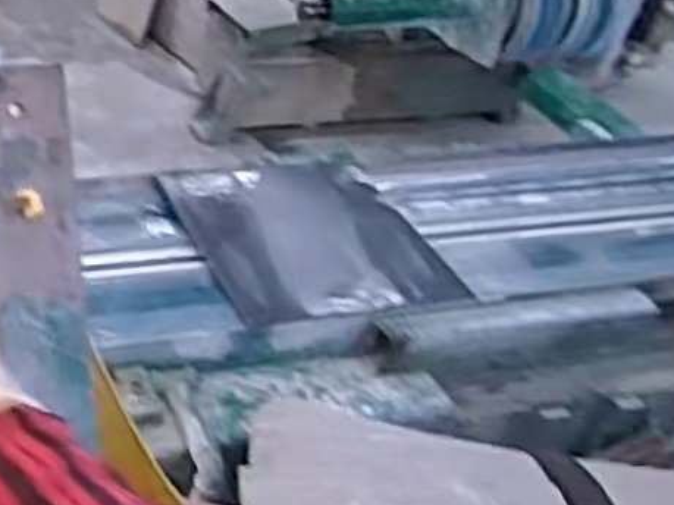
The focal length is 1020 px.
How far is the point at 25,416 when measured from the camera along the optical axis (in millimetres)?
359

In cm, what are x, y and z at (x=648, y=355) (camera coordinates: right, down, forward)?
(37.5, 13.2, 148.6)

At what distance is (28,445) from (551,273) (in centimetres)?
110.0

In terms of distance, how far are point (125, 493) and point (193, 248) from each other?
2.911 ft

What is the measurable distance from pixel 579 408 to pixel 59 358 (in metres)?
0.985

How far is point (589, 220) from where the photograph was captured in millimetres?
1594

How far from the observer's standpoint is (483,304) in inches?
51.22

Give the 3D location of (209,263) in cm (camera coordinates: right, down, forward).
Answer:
(-15.1, 1.3, 121.0)

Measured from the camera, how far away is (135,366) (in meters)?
1.063

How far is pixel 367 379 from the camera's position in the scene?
1.207 meters

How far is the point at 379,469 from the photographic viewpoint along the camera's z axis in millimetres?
1027

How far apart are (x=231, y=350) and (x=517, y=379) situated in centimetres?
42.0

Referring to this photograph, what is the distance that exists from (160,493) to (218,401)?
415 mm

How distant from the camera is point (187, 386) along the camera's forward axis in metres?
1.077

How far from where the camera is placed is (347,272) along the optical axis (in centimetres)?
127.3

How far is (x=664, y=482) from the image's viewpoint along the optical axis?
108.7 cm

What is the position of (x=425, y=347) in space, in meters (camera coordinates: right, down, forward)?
(0.089, 0.108, 1.242)

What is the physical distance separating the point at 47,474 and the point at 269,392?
815mm
